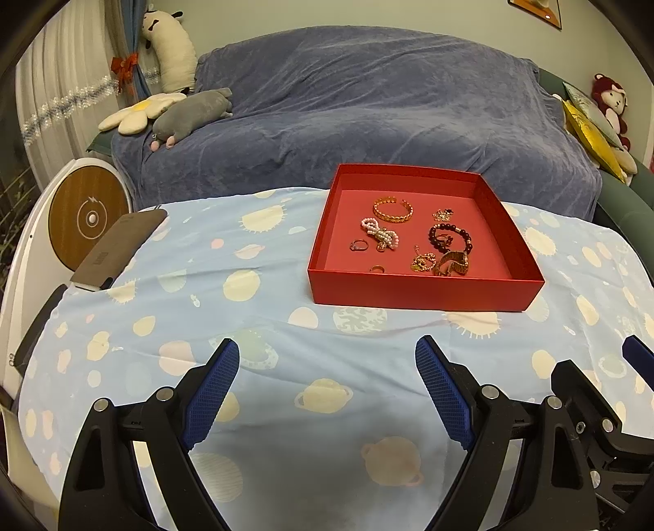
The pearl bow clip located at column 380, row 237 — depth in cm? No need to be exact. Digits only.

30

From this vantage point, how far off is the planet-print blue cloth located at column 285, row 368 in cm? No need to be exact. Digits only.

21

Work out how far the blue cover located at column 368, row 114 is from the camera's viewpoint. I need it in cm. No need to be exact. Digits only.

79

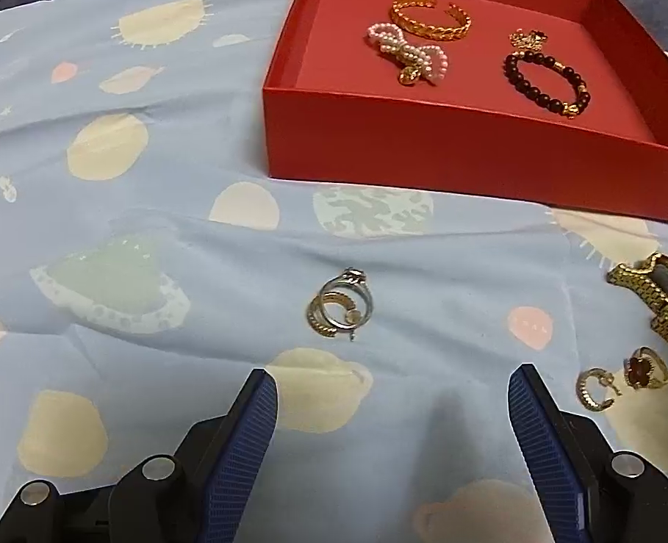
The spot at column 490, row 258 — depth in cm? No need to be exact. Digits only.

18

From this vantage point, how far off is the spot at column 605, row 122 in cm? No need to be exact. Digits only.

24

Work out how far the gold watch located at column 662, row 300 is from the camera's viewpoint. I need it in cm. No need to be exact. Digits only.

17

